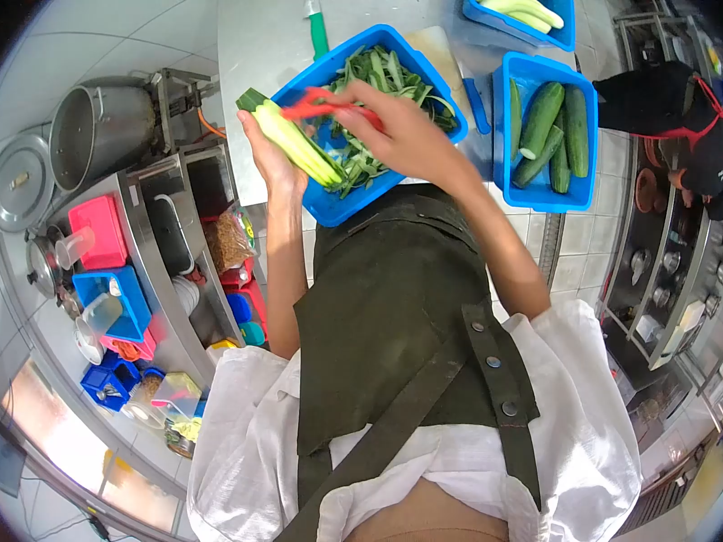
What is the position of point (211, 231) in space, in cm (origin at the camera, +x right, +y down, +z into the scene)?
(-70.6, -19.2, 116.8)

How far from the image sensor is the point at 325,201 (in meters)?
0.493

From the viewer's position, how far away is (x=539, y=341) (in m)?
0.248

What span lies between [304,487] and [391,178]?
0.433m

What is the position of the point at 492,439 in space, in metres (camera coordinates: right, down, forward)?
(0.096, 0.124, 0.161)

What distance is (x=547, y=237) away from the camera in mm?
1699

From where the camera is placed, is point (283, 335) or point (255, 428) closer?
point (255, 428)

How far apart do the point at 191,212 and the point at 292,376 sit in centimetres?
91.1

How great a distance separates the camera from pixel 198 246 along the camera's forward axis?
914 millimetres

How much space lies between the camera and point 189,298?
3.137ft

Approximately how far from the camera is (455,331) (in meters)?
0.291

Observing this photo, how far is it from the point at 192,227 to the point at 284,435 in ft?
3.003

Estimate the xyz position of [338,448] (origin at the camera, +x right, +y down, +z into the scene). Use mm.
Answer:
(-19, 135, 181)

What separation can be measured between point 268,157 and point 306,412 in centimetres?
28.2

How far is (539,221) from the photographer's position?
1462 millimetres

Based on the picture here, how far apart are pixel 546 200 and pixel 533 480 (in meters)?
0.549

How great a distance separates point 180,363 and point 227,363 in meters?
0.913

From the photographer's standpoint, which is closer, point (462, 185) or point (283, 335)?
point (462, 185)

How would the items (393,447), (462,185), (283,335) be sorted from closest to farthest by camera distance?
(393,447) < (462,185) < (283,335)

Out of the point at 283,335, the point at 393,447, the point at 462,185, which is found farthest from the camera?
the point at 283,335

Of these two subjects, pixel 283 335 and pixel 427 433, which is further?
pixel 283 335

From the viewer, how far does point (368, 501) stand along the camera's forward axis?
5.11 inches

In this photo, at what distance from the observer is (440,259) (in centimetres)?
35.3
